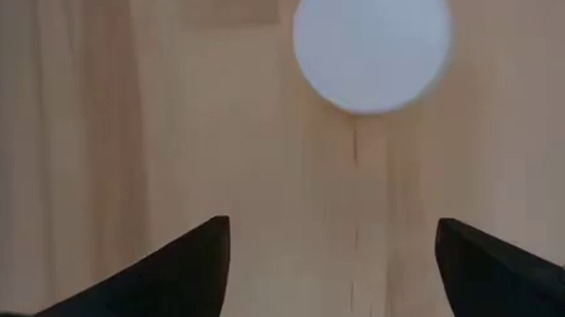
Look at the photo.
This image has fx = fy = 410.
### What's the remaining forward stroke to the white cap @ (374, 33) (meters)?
0.023

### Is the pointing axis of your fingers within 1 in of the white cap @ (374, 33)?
No

